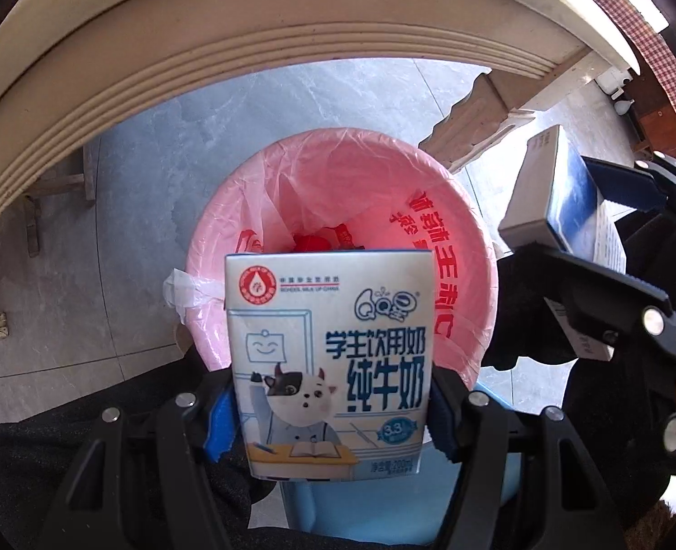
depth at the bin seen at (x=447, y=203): 235 millimeters
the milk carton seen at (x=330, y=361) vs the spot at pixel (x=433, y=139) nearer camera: the milk carton seen at (x=330, y=361)
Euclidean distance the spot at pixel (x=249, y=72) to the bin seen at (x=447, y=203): 194 millimeters
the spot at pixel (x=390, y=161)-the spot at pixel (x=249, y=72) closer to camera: the spot at pixel (x=249, y=72)
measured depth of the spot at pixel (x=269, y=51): 108 millimeters
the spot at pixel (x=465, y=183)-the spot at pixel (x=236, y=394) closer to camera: the spot at pixel (x=236, y=394)
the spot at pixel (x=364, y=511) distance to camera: 195 millimeters
